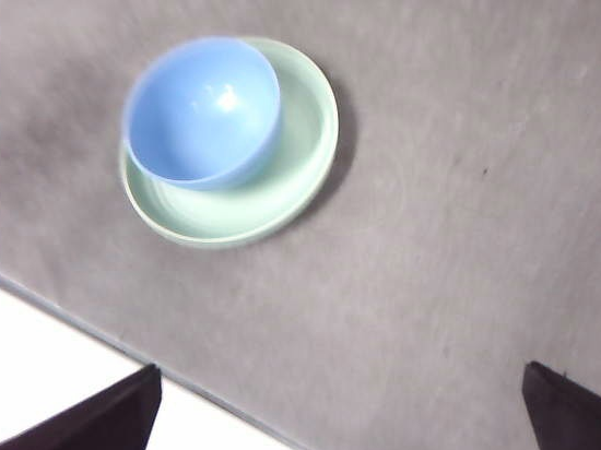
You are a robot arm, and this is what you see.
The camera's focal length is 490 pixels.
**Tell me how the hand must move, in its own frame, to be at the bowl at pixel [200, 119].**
Left by 12.9 cm / up by 2.9 cm / forward by 36.2 cm.

